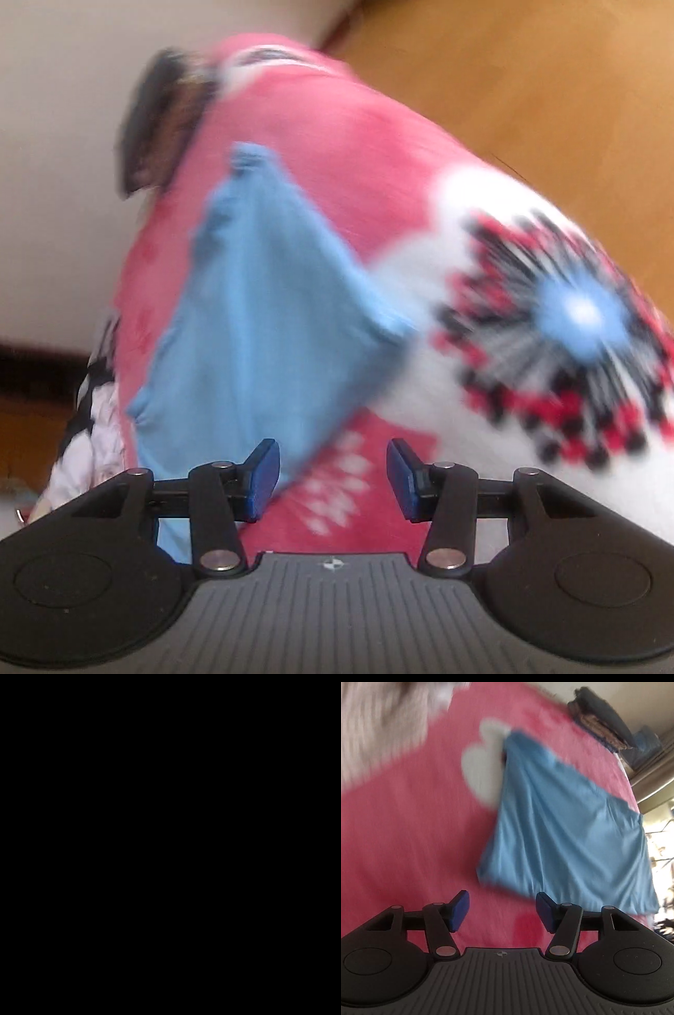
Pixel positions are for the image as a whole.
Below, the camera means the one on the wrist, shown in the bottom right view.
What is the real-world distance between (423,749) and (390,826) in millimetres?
116

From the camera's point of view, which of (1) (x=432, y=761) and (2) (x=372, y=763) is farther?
(1) (x=432, y=761)

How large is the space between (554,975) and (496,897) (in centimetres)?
14.7

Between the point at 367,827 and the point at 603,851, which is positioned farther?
the point at 603,851

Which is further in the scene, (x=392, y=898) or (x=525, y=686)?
(x=525, y=686)

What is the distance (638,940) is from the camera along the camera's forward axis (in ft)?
0.191

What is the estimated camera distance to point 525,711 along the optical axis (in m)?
0.389

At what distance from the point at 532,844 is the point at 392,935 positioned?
19.6 cm

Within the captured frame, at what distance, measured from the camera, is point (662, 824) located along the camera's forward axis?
1.684 meters

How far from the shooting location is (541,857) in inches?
9.41

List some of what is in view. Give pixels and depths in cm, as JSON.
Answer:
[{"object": "pink blanket", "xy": [400, 849], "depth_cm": 16.2}]

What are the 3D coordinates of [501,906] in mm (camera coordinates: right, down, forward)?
(-6, 60, 193)

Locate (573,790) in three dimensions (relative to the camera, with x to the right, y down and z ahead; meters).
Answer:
(0.123, -0.107, 0.329)

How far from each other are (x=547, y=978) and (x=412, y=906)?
142mm

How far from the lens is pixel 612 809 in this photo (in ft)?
1.300

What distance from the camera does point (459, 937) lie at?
162mm

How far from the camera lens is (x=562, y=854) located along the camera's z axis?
26.2 centimetres

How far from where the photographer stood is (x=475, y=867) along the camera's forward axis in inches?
7.63
